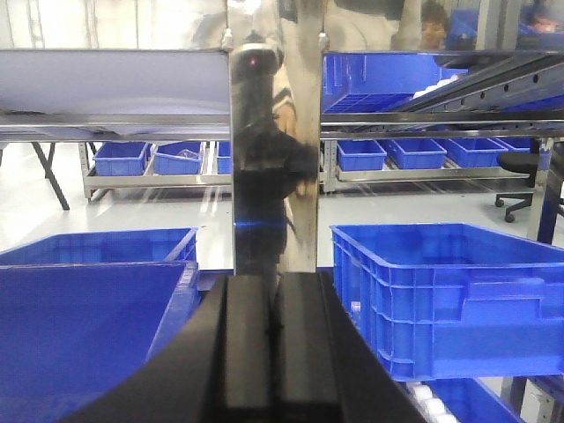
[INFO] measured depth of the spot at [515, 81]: 48.7 centimeters.
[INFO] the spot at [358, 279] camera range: 71.0 centimeters.
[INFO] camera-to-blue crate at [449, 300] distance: 56.6 centimeters.
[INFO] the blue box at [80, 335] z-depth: 51.4 centimeters.
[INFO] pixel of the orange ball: Not in the image.
